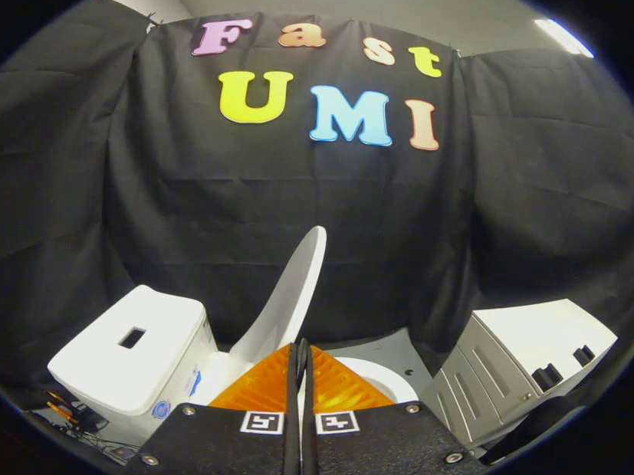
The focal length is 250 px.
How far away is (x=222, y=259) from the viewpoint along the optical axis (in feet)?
3.271

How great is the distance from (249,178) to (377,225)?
1.957 feet

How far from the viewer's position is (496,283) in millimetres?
926

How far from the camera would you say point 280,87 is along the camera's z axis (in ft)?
2.996

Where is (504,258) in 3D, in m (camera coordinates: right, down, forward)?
(0.818, 0.101, 0.872)

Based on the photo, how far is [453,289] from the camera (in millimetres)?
1193

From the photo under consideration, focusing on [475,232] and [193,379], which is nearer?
[193,379]

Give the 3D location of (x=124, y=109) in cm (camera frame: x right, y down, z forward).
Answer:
(-84.0, -65.9, 71.9)

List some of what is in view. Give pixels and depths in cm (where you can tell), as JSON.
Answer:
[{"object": "tank", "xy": [133, 349], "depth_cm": 27.4}, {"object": "toilet lid", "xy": [287, 299]}, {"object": "white cabinet", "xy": [520, 365]}]

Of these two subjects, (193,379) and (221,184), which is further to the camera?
(221,184)

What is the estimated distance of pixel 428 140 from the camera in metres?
1.063

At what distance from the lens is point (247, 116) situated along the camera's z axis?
91.0cm

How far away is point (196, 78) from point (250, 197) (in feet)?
2.351

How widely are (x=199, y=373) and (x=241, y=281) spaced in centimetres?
67.3

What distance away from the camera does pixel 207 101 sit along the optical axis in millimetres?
854

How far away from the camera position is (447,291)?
1.212 metres

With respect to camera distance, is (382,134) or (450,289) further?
(450,289)

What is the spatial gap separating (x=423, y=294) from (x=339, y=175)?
0.867m
